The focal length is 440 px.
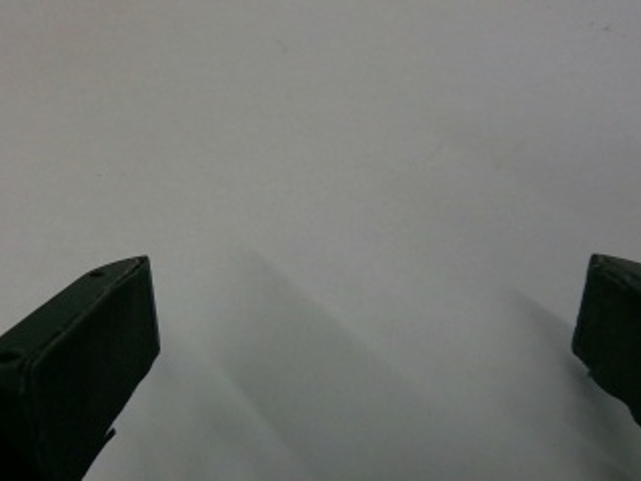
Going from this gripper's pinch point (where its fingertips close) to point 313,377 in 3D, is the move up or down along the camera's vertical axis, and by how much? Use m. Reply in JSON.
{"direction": "down", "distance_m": 0.032}

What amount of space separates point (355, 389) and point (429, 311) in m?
0.03

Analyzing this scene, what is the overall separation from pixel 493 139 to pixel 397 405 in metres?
0.09

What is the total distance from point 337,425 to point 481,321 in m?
0.05

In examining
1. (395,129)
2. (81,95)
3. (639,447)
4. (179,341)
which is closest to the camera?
(639,447)

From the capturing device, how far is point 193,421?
0.12 m

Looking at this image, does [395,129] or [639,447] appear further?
[395,129]

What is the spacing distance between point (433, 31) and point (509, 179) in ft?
0.23

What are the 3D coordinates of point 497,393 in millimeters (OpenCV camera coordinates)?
(47, 40, 114)

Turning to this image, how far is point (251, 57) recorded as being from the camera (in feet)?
0.57

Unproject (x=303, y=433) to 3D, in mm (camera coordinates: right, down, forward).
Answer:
(-4, 52, 116)

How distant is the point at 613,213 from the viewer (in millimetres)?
132

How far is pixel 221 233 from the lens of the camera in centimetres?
14.5

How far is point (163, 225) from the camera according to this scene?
148mm

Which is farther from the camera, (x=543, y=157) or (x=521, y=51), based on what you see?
(x=521, y=51)

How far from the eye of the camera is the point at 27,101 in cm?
18.4

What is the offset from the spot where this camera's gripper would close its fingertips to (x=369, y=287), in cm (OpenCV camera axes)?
(0.5, 0.8, 1.8)

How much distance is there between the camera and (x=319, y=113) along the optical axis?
0.518 feet

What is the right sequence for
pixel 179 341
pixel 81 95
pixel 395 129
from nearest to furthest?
1. pixel 179 341
2. pixel 395 129
3. pixel 81 95

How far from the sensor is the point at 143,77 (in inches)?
7.02

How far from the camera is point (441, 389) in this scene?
11.6 cm

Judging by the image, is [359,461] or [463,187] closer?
[359,461]

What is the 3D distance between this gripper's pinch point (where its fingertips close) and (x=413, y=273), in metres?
0.03

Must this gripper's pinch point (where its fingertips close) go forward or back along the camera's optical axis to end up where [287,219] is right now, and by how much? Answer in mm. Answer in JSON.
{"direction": "forward", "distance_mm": 31}

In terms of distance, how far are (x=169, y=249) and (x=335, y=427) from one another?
3.03 inches

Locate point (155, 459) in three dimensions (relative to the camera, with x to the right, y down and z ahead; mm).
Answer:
(-45, 59, 117)
